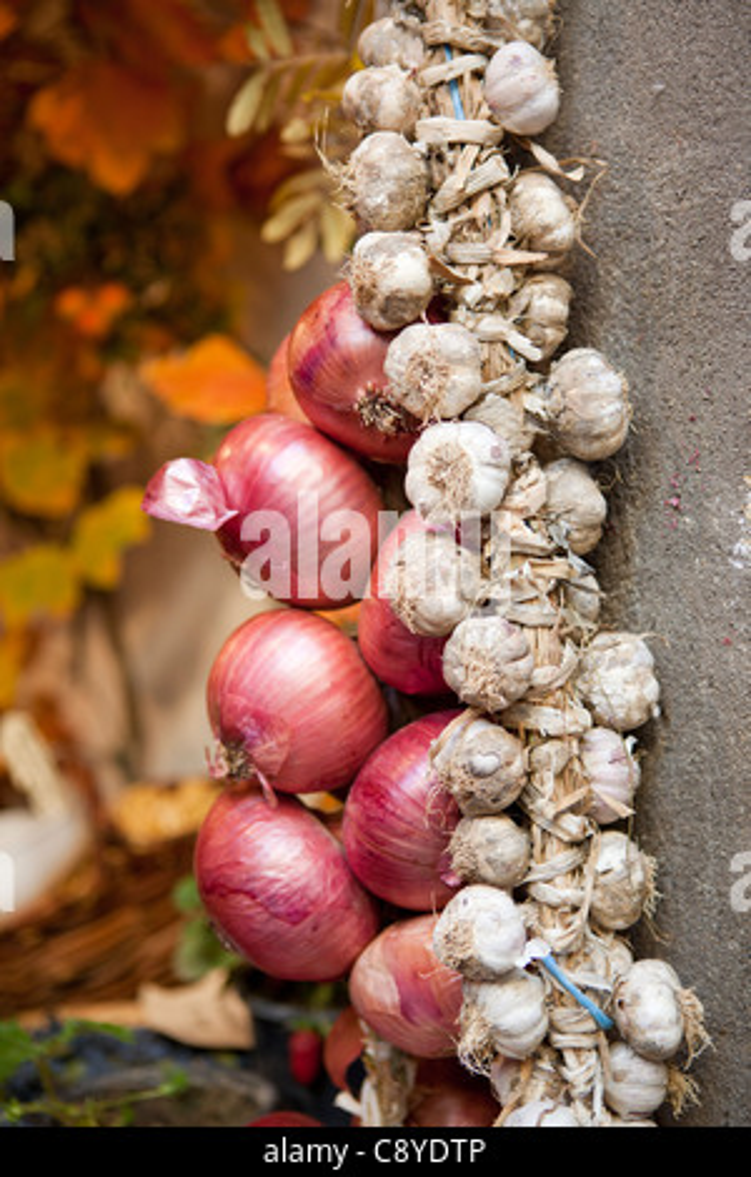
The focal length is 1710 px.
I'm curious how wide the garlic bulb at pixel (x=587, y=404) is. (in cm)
4.5 cm or so.

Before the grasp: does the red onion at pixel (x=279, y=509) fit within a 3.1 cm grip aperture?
nope

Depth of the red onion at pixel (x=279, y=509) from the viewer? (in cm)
Roughly 73.3 cm from the viewpoint.

